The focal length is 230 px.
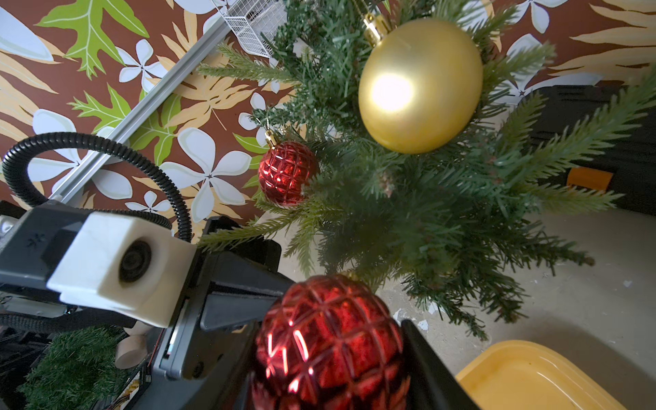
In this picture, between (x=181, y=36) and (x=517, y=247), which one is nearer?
(x=517, y=247)

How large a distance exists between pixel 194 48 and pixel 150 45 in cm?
9.0

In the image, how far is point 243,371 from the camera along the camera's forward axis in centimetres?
6.8

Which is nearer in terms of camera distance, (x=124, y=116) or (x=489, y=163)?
(x=489, y=163)

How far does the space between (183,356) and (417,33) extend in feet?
0.648

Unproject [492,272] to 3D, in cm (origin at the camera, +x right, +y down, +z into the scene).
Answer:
(11.0, 4.2, 15.2)

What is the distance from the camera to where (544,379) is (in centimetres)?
25.6

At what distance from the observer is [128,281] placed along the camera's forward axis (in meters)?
0.101

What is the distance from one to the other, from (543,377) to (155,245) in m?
0.393

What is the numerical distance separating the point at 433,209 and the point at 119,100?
0.706m

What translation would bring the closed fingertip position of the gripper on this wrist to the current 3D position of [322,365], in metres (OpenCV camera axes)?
(-0.002, -0.009, -0.031)

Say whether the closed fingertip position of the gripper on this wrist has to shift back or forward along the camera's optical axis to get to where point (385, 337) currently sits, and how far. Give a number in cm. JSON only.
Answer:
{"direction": "back", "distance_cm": 2.4}

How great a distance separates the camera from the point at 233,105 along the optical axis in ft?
2.161

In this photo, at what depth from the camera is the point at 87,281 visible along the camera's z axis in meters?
0.086

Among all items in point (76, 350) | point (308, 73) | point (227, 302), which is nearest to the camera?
point (227, 302)

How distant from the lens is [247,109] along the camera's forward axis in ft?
2.234

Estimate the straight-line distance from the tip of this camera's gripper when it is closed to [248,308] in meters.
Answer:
0.067

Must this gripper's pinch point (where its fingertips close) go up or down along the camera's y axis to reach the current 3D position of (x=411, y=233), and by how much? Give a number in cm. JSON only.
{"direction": "up", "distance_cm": 3.4}

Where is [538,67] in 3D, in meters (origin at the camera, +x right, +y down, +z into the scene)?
(0.101, -0.061, 0.109)

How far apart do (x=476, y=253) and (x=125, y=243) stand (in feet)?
0.672

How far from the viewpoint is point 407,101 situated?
10.2 centimetres

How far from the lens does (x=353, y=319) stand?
0.234 ft

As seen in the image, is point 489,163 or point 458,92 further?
point 489,163

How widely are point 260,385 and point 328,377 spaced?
0.023m

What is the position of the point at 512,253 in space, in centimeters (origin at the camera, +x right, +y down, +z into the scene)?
(13.1, 3.2, 16.2)

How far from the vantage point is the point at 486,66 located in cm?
12.0

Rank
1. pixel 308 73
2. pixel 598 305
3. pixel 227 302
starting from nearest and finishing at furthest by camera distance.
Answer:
pixel 227 302, pixel 308 73, pixel 598 305
